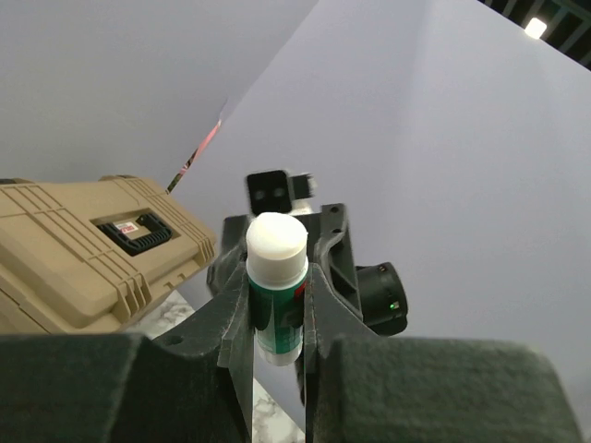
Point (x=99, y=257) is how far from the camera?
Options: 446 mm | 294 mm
446 mm
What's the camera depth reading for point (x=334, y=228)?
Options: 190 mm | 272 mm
272 mm
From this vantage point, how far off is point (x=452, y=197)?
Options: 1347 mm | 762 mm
762 mm
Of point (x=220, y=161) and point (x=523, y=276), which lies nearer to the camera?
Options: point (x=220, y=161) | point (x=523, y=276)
point (x=523, y=276)
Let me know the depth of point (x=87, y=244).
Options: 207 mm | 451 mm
451 mm
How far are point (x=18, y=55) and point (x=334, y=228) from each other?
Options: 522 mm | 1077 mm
522 mm
